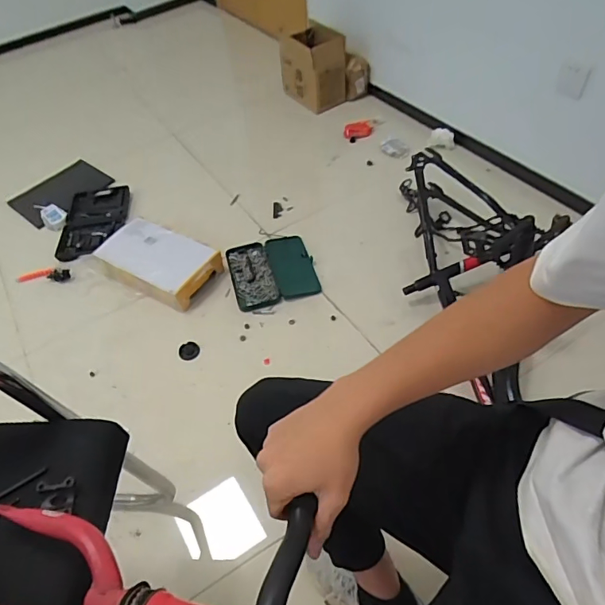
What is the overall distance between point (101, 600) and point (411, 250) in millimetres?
1237

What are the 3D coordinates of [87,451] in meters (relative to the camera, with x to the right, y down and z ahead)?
(-0.278, 0.193, 0.580)

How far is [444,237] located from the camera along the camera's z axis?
1416mm

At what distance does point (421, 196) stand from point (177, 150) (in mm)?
909

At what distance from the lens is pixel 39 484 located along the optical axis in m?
0.527

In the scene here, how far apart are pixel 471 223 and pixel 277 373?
717 millimetres

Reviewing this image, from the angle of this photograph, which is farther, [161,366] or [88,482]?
[161,366]

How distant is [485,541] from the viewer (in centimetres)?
43.7

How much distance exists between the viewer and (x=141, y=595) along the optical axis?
0.397 m

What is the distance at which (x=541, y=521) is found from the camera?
396mm

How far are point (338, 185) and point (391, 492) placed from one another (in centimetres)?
126.5

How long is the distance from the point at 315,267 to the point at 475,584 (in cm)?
104.2

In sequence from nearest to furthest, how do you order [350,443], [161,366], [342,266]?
[350,443] < [161,366] < [342,266]

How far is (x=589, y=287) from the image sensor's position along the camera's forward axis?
356mm

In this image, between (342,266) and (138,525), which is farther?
(342,266)

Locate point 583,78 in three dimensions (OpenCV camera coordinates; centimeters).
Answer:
(74.6, -59.4, 131.8)

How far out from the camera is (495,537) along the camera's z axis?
435mm

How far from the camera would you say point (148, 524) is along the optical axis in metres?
0.940

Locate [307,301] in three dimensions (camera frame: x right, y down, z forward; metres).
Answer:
(0.012, 0.000, 1.308)

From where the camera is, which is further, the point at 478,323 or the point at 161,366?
the point at 161,366

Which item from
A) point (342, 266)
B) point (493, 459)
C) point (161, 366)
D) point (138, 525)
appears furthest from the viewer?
point (342, 266)

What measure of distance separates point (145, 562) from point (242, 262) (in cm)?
83.0

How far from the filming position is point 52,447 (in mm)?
576
